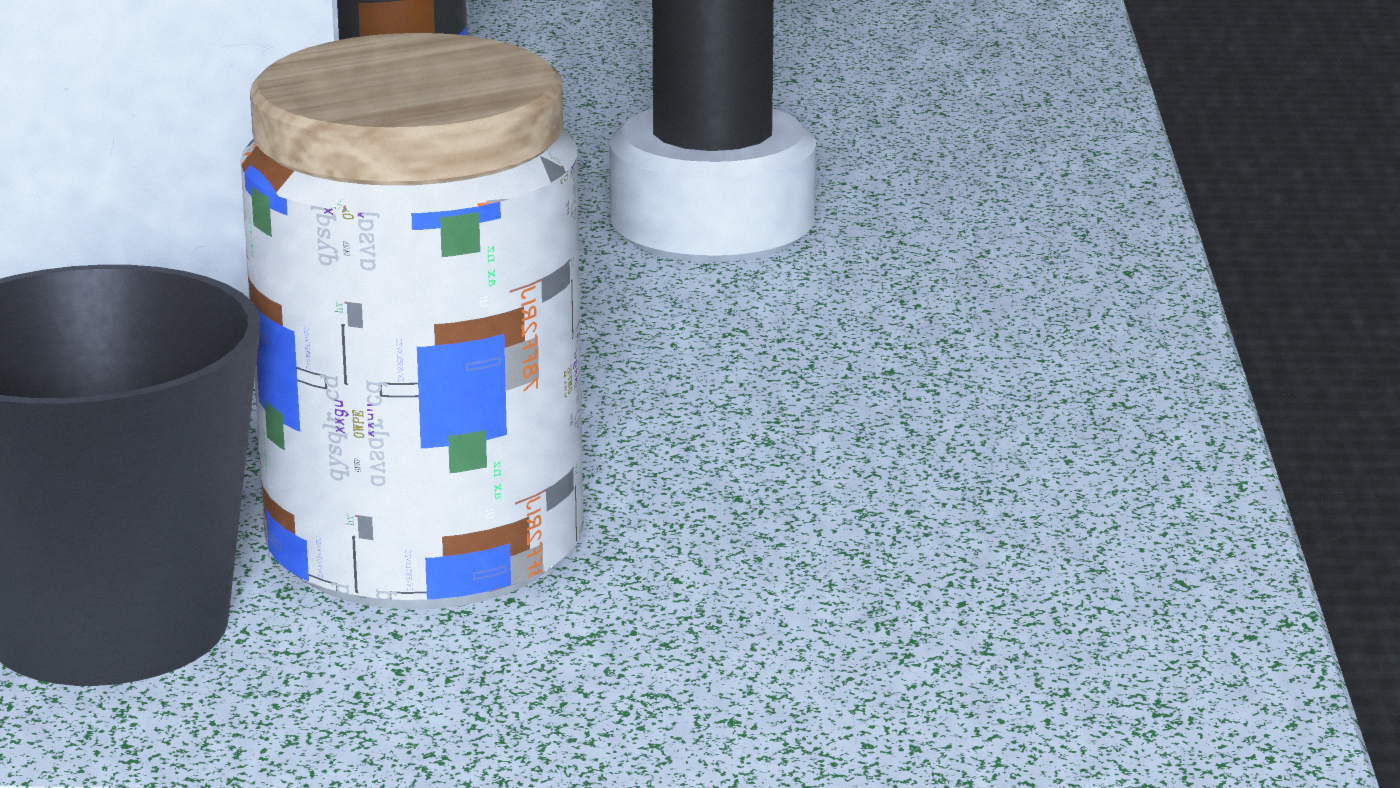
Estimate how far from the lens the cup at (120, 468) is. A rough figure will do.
72 centimeters.
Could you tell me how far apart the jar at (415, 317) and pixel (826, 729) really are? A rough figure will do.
14 centimeters.
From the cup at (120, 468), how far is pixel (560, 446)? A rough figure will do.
12 centimeters.
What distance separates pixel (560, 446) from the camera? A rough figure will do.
79 centimeters.
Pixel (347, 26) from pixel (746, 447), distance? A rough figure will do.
27 centimeters.
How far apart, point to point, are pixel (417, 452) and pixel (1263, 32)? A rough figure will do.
266 centimeters.
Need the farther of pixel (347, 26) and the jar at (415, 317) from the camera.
Pixel (347, 26).
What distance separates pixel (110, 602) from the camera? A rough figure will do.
74 centimeters.
